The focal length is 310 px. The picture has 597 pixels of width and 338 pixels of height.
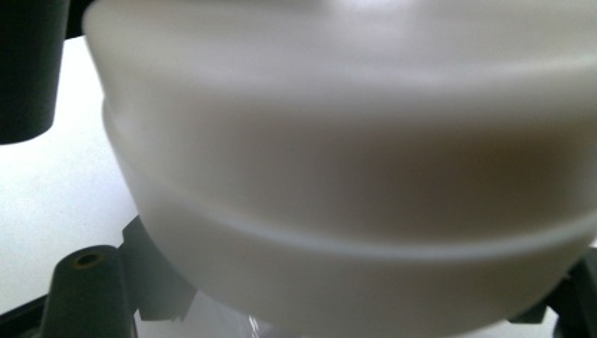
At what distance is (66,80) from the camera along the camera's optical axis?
287mm

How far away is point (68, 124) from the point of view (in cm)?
23.0

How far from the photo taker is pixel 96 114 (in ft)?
0.790

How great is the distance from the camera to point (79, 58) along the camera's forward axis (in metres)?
0.330

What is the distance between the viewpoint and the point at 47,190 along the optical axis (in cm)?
17.6

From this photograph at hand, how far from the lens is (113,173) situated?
0.188 meters

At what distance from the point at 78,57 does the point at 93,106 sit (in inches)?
5.21

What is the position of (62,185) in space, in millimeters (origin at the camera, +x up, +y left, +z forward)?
(-10, 139, 179)

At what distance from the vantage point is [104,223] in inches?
6.22

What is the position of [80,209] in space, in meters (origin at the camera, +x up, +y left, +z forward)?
(-0.022, 0.118, 0.165)

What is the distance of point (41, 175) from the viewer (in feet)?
0.608

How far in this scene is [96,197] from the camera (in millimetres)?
172

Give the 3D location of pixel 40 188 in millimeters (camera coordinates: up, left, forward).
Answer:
(-11, 150, 177)
